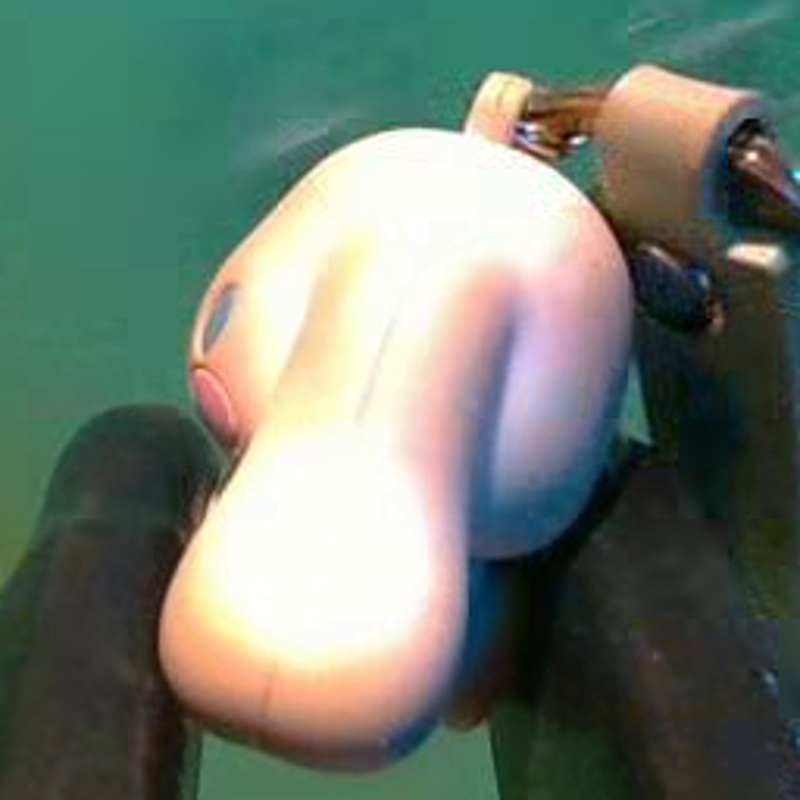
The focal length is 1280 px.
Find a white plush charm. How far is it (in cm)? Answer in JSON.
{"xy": [410, 339], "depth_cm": 7.3}
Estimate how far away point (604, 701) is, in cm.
6.7
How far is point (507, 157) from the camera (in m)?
0.081
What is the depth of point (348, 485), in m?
0.069
